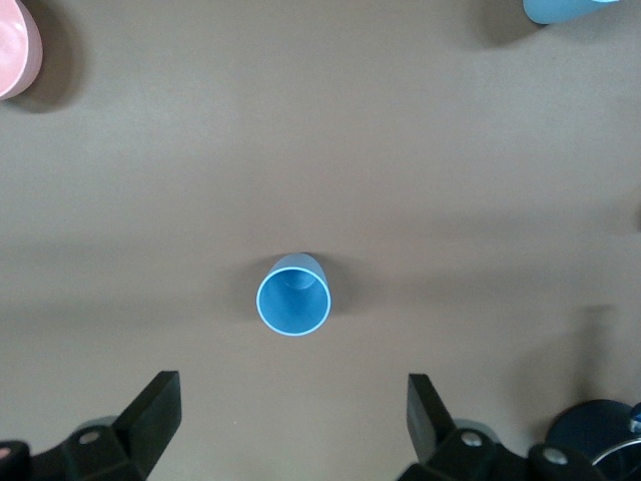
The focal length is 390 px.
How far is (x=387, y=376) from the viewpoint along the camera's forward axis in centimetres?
55.3

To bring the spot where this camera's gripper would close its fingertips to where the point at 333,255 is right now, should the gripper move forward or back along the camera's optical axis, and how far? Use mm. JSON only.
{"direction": "forward", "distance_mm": 347}

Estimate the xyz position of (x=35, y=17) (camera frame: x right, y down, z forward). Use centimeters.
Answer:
(-32.9, -25.7, 44.1)

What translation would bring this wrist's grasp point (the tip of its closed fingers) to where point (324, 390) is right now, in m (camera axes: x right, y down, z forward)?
(0.012, 0.154, 0.395)

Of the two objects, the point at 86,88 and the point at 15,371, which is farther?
the point at 15,371

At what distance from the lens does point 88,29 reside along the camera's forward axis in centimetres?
44.4

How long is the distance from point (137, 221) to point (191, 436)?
330 mm

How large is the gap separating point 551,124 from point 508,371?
0.339 meters

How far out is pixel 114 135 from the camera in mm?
472

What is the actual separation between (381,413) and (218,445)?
24.9cm

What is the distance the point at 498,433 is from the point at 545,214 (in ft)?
1.092

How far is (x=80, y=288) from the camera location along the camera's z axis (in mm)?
519

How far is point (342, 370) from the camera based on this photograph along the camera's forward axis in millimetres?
551

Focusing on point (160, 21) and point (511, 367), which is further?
point (511, 367)

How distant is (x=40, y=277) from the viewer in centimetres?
51.5

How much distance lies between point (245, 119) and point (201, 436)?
46.1cm

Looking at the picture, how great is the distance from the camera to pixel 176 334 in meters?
0.537

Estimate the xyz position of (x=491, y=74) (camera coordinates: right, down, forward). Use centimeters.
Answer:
(20.0, -19.9, 45.8)

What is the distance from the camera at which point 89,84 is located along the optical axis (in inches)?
18.05

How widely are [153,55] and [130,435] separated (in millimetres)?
459

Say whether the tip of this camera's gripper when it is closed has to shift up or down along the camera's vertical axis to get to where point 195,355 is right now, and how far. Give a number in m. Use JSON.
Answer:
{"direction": "down", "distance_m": 0.100}

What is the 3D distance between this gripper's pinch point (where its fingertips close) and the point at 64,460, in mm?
86

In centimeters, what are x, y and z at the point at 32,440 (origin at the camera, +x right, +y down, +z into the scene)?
(-43.5, 29.7, 57.6)

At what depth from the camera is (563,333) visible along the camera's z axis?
1.766 ft
